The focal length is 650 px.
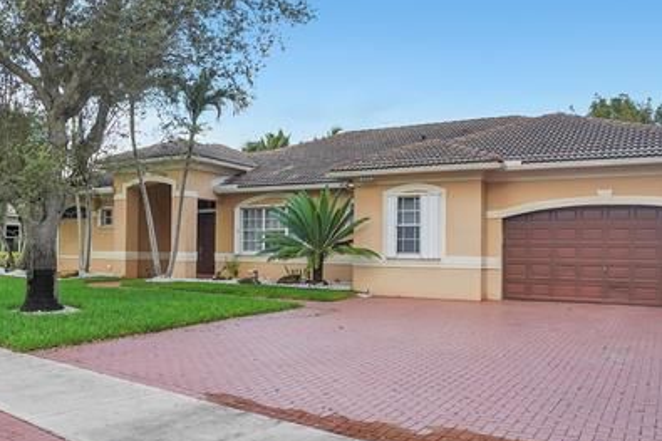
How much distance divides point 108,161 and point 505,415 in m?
12.2

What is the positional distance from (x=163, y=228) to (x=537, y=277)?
558 inches

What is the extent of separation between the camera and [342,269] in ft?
69.8

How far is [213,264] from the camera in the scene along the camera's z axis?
79.1 feet

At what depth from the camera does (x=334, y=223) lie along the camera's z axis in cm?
1856

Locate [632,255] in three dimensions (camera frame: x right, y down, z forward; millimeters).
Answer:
(7248, 883, 16856)

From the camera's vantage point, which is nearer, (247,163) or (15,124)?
(15,124)

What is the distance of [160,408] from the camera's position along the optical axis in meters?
6.28

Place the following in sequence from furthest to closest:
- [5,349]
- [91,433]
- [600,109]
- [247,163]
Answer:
[600,109] → [247,163] → [5,349] → [91,433]

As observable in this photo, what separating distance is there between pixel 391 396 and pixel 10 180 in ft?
26.4

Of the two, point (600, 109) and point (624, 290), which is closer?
point (624, 290)

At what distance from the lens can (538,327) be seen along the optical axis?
1276cm

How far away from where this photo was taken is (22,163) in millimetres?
11186

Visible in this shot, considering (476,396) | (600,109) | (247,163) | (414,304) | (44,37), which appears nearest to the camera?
(476,396)

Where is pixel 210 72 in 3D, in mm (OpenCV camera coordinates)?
(-2749, -3295, 14398)

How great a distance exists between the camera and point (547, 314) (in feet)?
48.8

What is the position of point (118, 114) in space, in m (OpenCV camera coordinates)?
(-4.83, -2.38, 14.23)

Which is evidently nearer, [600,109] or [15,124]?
[15,124]

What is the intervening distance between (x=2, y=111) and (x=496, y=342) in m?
10.0

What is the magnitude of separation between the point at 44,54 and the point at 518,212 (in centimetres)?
1225

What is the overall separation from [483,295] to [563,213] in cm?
291

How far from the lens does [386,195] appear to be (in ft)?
61.3

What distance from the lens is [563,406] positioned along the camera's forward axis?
693 centimetres
